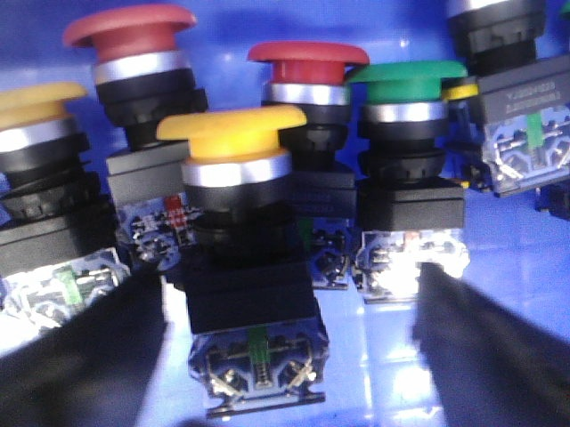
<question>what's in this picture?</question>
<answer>several push button switches with colored mushroom-shaped caps and clear-bottomed black housings lie on a blue surface, with dark blurry gripper fingers at the bottom corners.</answer>
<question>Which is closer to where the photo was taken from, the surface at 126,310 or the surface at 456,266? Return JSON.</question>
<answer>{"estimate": "surface at 126,310"}</answer>
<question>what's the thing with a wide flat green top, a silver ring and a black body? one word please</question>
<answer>button</answer>
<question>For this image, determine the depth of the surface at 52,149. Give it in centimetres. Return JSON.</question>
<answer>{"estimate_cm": 12.0}</answer>
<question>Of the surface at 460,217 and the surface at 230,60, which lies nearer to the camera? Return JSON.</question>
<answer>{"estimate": "surface at 460,217"}</answer>
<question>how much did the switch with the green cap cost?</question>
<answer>can't tell from the photo</answer>
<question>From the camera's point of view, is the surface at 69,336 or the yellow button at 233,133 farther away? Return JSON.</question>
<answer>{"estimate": "yellow button at 233,133"}</answer>
